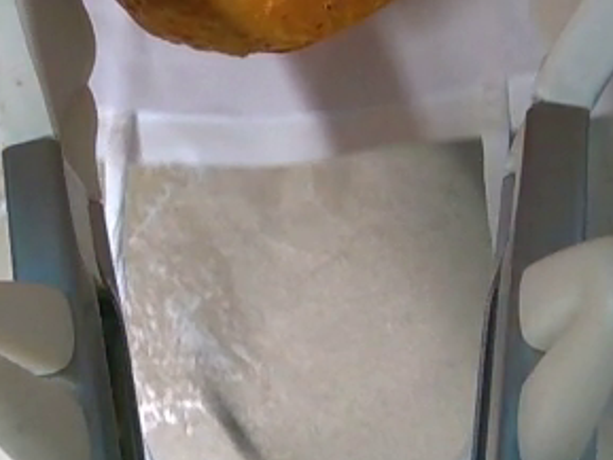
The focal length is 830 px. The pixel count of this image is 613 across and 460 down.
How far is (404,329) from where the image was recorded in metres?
0.20

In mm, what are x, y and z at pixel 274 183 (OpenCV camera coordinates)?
(-8, -11, 206)

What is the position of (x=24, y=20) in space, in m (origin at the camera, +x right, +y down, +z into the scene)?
(-0.032, -0.024, 0.096)

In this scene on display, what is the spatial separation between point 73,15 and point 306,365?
0.12 m

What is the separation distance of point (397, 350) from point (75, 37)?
12.0cm

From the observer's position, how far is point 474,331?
0.659 ft

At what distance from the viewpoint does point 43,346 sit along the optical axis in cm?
7.8

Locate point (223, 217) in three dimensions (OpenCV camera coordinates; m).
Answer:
(-0.020, -0.003, 0.206)

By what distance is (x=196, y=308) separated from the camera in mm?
206

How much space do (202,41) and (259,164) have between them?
7.6 centimetres

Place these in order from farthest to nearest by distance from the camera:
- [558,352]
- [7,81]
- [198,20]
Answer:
[198,20] > [7,81] > [558,352]

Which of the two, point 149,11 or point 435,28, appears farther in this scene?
point 435,28

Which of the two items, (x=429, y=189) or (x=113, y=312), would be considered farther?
(x=429, y=189)

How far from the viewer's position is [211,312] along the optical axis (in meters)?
0.20

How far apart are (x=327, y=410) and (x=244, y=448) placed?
0.90 inches

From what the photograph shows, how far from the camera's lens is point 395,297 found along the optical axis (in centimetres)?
20.2

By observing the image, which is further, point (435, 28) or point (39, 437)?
point (435, 28)

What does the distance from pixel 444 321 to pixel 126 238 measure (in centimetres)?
8.1

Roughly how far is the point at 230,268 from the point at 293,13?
0.09 meters

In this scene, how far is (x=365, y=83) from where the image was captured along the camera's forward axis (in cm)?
20.3

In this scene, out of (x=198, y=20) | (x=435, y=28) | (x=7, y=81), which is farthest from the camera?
(x=435, y=28)

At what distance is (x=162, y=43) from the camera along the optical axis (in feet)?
0.68

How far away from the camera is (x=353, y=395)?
0.20 meters
